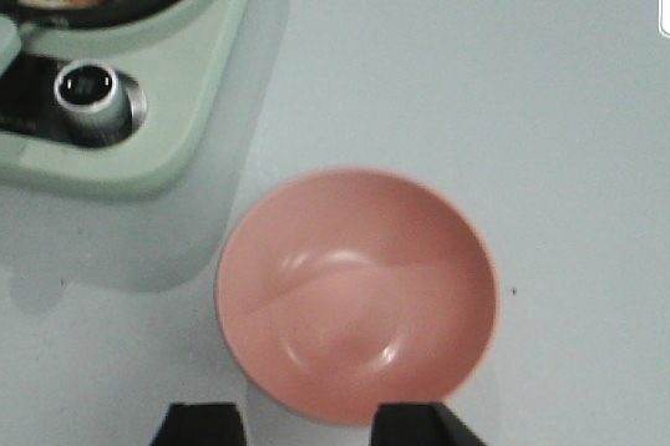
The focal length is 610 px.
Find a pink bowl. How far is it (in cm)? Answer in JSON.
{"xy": [356, 289], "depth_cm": 33.8}
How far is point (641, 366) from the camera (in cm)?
33.9
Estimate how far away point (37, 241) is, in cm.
36.0
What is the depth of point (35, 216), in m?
0.366
